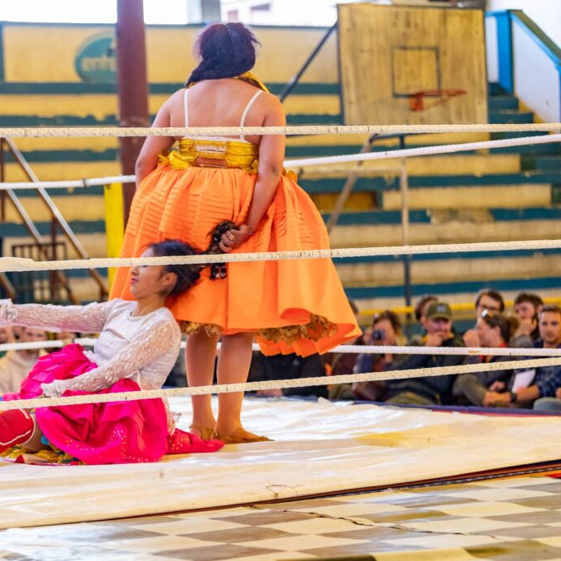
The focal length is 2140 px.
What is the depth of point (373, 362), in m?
8.636
